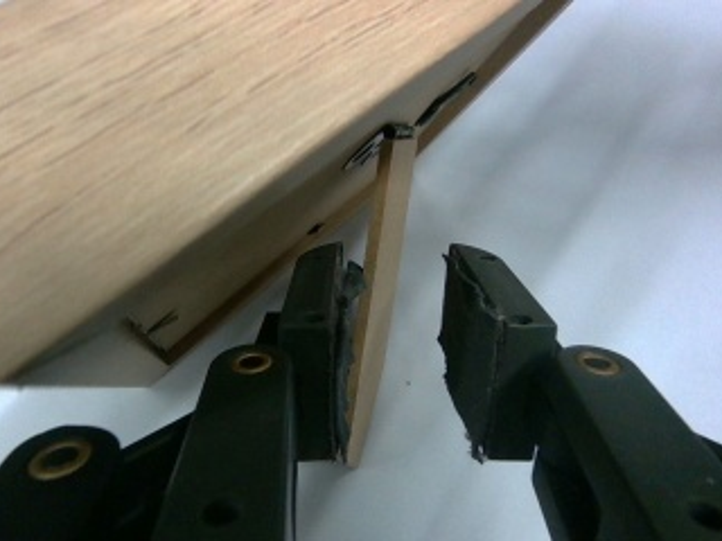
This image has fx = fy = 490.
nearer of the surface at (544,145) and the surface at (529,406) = surface at (529,406)
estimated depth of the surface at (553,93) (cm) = 21
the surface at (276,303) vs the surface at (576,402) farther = surface at (276,303)
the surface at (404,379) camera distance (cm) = 15
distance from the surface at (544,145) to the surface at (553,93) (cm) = 3
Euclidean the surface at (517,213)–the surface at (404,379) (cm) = 8
